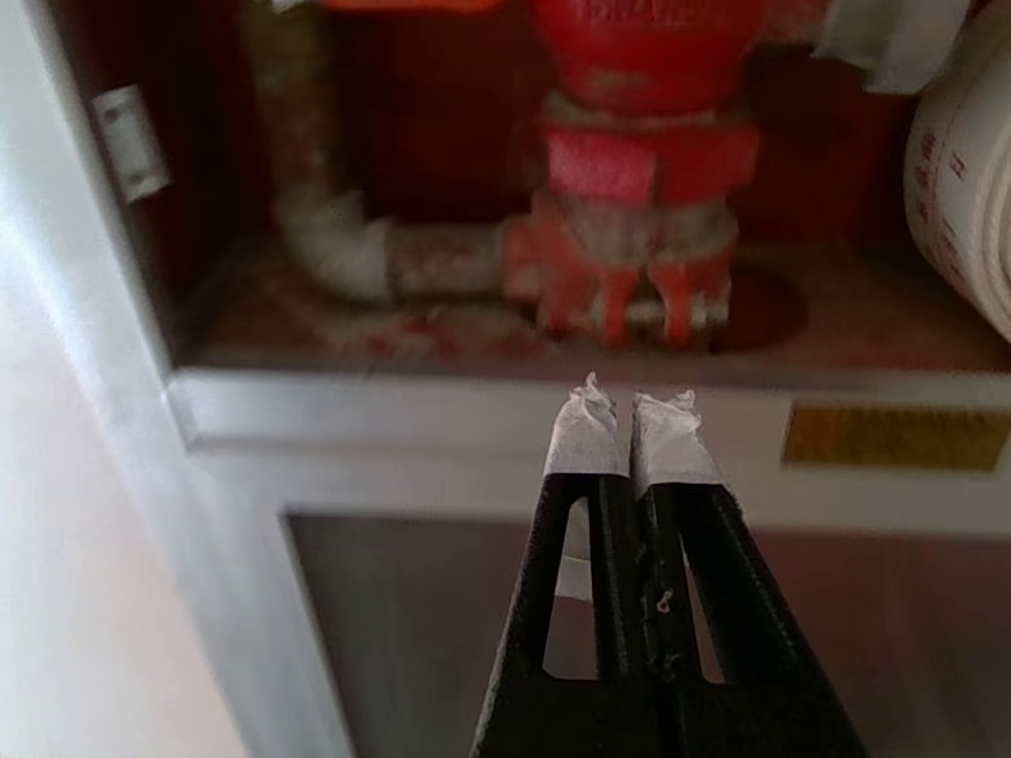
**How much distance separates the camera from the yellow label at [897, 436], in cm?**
36.1 centimeters from the camera.

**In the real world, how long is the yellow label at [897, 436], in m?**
Roughly 0.093 meters at its longest.

